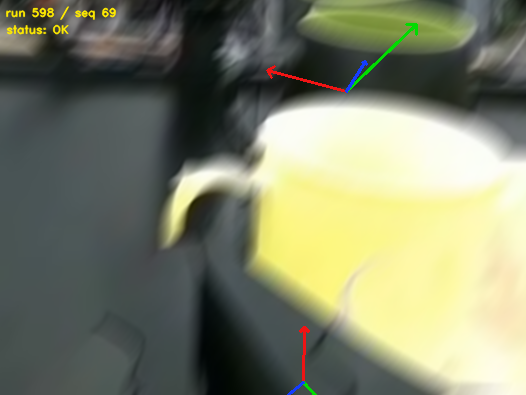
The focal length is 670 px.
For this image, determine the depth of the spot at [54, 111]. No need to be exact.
23 inches.
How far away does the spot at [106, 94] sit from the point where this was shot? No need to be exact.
25 inches.
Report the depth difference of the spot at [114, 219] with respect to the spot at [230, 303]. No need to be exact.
14 inches.
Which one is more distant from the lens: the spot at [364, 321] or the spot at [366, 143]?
The spot at [366, 143].
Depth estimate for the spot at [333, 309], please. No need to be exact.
9 inches.
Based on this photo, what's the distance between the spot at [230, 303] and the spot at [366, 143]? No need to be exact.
8 inches.
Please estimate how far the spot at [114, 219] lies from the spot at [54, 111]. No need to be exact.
8 inches.
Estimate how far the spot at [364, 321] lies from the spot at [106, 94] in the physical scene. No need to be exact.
19 inches.
